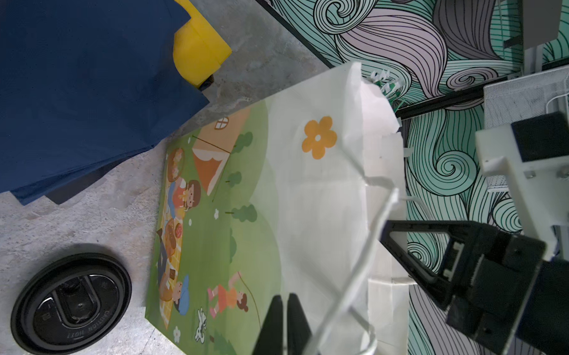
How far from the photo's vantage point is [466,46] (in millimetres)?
555

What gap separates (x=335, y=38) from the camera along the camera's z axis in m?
0.57

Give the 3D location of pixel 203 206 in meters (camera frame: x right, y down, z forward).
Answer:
(-0.078, 0.027, 0.207)

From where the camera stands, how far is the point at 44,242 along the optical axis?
220 millimetres

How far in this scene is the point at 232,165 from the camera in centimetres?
18.6

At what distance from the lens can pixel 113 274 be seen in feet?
0.76

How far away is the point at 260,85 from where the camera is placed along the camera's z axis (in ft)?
1.42

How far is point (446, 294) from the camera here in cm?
15.2

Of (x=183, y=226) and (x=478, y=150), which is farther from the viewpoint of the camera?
(x=183, y=226)

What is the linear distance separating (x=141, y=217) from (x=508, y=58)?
2.955ft

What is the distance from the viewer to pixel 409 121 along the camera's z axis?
819 mm

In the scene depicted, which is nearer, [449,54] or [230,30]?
[230,30]

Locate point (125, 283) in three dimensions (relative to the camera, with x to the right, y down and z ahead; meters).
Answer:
(-0.189, 0.118, 0.251)

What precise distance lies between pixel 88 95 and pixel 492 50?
836mm

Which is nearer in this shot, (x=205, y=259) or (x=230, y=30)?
(x=205, y=259)

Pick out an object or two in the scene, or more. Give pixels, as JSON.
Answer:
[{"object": "string handle", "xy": [368, 247]}]

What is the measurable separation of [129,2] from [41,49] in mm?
104

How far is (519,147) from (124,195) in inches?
15.20
